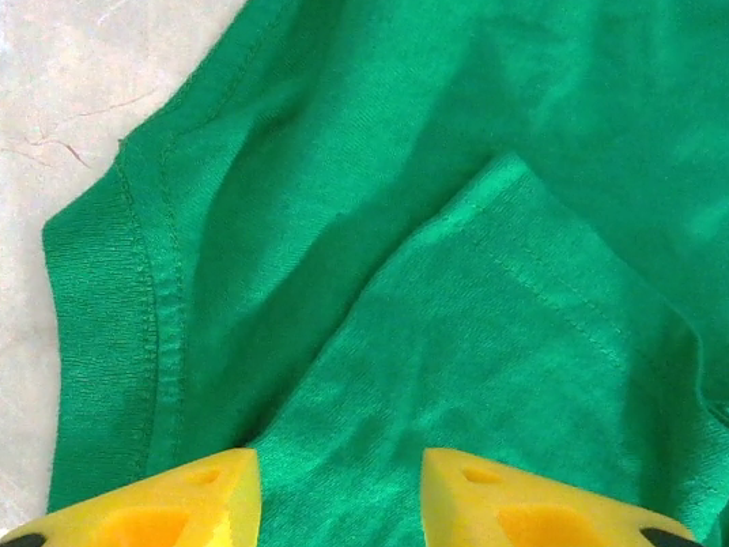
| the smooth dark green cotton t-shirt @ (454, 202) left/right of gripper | Right. |
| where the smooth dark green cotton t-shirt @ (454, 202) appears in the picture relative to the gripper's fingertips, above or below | Above. |
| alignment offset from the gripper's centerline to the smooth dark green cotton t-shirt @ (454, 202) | Right 29 mm and up 31 mm. |
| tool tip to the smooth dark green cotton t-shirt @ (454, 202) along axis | 58 mm. |
